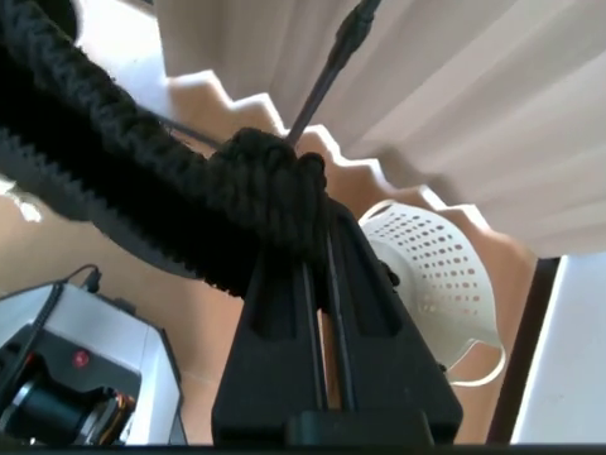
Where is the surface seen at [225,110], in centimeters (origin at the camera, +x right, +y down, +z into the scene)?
(-25.0, -37.9, 131.8)

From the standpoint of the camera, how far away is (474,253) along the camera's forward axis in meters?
1.068

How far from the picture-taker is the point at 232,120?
1318mm

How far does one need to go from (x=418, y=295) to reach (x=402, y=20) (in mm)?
811

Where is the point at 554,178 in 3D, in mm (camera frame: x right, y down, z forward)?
(628, -122, 1053)

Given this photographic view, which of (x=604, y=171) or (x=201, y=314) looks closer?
(x=604, y=171)

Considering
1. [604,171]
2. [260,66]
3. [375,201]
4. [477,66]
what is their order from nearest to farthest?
[477,66], [604,171], [260,66], [375,201]

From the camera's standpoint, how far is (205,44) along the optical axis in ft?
3.732

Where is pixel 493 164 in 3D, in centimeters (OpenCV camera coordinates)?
(50.0, -16.5, 110.4)

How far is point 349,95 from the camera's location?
1109mm

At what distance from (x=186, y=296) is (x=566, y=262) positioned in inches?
48.22

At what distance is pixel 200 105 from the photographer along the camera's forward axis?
1300 millimetres

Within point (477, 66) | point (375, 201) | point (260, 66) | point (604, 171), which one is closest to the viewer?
point (477, 66)

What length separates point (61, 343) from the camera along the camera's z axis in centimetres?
88.4

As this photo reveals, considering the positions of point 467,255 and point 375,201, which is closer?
point 467,255

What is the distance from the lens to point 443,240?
113.1cm

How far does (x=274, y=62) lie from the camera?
1.141 m

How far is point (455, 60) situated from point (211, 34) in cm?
64.5

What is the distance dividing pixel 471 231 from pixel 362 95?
684 millimetres

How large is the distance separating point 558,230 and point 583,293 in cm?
20.1

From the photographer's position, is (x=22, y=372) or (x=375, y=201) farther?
(x=375, y=201)

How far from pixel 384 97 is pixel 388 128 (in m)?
0.123

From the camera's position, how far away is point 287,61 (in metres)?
1.078
